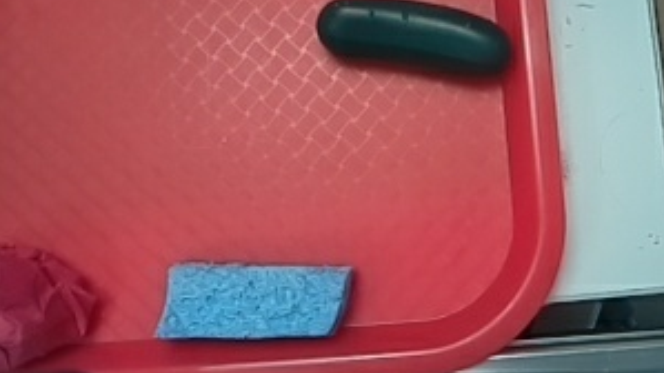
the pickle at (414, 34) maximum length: 0.07 metres
